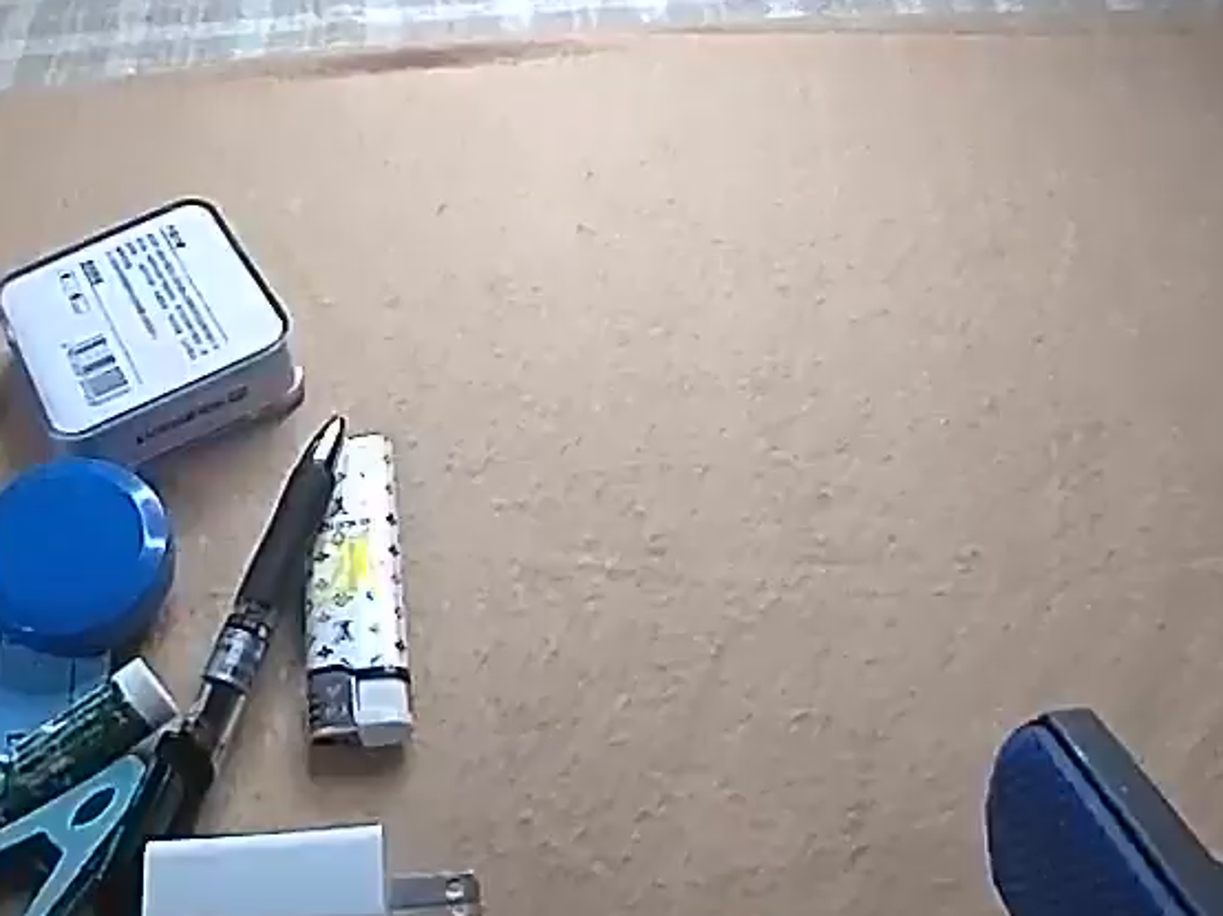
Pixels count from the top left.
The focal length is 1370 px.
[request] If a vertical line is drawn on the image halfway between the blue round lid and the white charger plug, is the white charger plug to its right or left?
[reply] Right.
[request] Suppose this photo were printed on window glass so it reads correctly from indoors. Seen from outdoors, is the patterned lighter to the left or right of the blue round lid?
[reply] Left.
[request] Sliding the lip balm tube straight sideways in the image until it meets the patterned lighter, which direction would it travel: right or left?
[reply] Right.
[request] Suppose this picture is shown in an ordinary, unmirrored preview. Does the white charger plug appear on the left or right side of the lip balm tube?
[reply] Right.
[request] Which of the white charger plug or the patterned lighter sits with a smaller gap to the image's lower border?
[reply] The white charger plug.
